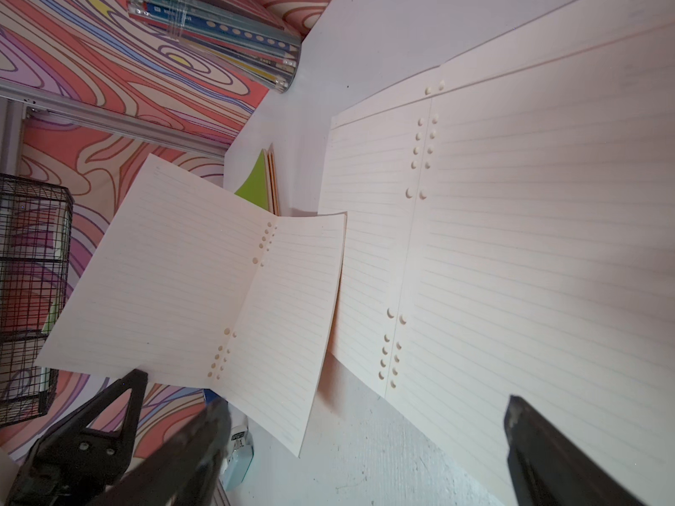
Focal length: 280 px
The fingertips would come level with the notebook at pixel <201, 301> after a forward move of 0.21 m.
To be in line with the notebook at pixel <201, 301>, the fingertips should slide 0.20 m to the left.
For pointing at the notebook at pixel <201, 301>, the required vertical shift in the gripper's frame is down.
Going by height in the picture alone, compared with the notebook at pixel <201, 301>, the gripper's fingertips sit lower.
